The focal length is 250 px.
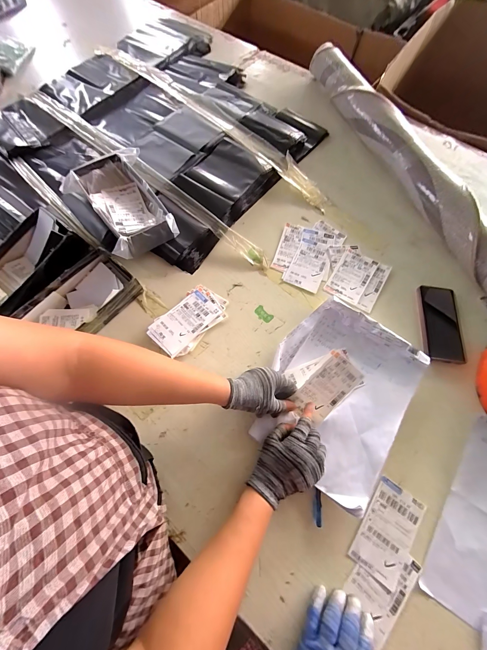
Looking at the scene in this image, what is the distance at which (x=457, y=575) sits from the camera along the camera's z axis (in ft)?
1.210

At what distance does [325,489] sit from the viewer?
401mm

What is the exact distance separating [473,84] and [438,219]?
120.5 centimetres

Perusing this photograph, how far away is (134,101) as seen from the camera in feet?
2.342

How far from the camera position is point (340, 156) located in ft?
2.126

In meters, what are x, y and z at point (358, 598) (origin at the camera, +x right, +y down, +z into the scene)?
(0.161, 0.385, 0.358)

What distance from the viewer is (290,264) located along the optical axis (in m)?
0.565

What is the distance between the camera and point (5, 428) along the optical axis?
0.195m

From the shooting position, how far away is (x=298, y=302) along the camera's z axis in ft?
1.759

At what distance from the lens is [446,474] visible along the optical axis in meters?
0.417

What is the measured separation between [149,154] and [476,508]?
951 millimetres

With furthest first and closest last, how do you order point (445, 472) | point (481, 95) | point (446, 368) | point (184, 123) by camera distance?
point (481, 95)
point (184, 123)
point (446, 368)
point (445, 472)

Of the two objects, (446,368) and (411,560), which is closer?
(411,560)

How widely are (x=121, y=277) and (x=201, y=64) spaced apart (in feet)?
2.465

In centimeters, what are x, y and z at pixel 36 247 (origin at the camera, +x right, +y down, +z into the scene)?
(-41.4, -15.5, 51.0)

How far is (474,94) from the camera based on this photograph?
1.161 meters

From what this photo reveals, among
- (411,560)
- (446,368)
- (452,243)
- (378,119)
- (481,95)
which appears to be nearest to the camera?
(411,560)

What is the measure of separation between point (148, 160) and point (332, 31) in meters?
0.956

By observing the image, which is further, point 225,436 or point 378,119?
point 378,119

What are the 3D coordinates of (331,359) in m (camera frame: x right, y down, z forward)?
(0.147, 0.057, 0.423)

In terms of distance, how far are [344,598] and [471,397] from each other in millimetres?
380

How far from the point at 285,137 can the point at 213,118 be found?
201 millimetres

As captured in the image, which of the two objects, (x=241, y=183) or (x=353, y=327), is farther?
(x=241, y=183)
